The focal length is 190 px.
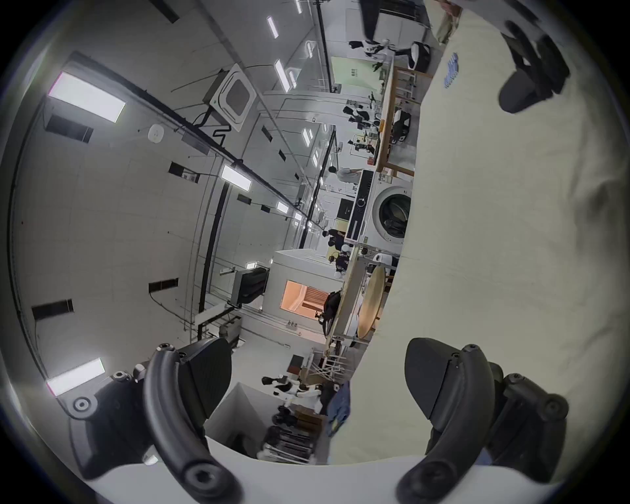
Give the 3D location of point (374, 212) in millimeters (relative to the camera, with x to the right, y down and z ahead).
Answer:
(444, -300, 1336)

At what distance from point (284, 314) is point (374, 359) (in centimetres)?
629.9

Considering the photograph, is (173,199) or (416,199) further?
(173,199)

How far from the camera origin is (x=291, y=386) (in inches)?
121.16

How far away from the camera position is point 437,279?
43.2 cm

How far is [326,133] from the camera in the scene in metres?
7.779

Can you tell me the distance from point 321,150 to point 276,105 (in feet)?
10.079

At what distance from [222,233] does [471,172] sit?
728.4cm

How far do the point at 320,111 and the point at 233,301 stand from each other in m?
7.034

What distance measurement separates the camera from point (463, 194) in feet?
1.210

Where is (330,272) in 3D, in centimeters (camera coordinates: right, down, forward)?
(51.1, 67.6, 637.2)

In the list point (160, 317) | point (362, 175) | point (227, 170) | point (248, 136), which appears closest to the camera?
point (362, 175)

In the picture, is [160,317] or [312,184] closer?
[160,317]

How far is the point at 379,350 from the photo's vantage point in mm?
680

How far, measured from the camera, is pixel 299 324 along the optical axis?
645.7cm

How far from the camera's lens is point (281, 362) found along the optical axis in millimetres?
5168

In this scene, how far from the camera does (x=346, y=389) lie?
2.656 ft

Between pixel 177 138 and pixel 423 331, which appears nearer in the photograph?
pixel 423 331

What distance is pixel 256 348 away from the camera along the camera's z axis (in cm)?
554.7

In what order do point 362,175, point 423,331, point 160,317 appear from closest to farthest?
point 423,331
point 362,175
point 160,317

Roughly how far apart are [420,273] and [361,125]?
209.78 inches

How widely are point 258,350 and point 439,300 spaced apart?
6.360 metres

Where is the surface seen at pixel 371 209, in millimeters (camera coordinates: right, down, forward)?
(420, -324, 1332)
